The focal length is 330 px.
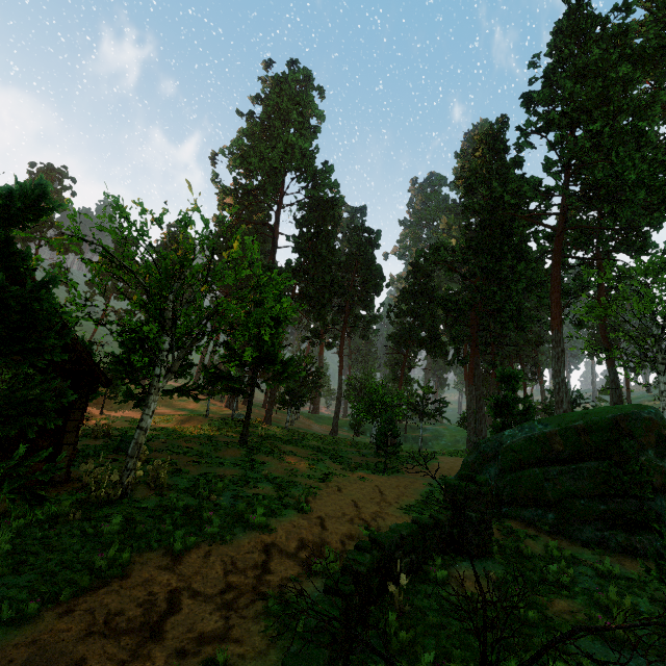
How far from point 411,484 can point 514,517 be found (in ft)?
18.0

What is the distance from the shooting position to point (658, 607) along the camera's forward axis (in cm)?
806

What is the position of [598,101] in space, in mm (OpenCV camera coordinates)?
(21271, -18524, 26641)

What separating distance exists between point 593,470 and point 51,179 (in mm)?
74740

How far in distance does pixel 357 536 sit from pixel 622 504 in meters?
9.46

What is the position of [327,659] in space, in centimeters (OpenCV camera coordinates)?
(-6, 367, 374)

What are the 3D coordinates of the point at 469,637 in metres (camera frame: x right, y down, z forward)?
(2.47, 5.50, 6.01)

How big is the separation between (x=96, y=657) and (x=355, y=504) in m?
10.4

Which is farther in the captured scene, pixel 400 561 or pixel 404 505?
pixel 404 505

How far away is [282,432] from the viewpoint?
31.3 meters

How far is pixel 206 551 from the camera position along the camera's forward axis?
821 cm

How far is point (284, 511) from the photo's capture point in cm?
1175

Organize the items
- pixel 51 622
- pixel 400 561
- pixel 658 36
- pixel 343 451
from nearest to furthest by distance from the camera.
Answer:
pixel 51 622 < pixel 400 561 < pixel 343 451 < pixel 658 36

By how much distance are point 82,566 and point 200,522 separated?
3101 millimetres

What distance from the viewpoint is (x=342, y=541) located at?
1040 cm

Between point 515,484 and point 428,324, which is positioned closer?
point 515,484

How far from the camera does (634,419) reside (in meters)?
12.4

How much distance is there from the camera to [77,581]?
6199 mm

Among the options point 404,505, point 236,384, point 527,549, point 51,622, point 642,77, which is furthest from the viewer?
point 642,77

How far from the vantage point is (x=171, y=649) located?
17.1 ft

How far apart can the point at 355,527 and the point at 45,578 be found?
818 cm

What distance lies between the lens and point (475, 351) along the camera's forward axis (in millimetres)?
31875

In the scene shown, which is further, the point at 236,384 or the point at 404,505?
the point at 236,384
